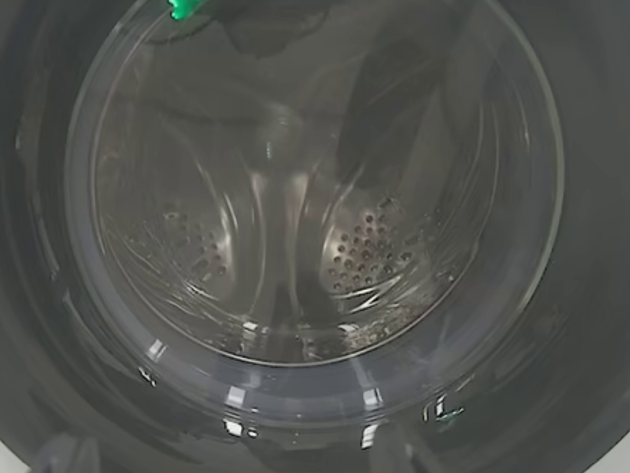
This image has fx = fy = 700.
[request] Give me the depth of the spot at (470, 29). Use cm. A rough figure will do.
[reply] The distance between the lens and the spot at (470, 29) is 41 centimeters.
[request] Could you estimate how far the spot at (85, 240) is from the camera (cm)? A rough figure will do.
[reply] The spot at (85, 240) has a depth from the camera of 43 centimeters.
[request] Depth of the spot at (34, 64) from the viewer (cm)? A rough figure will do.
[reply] The camera sees the spot at (34, 64) at a depth of 37 centimeters.
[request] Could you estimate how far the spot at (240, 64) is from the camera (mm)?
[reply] From the lens, the spot at (240, 64) is about 421 millimeters away.
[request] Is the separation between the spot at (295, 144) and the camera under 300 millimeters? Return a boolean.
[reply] False
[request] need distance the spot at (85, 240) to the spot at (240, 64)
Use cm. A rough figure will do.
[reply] The segment joining the spot at (85, 240) and the spot at (240, 64) has a length of 14 centimeters.
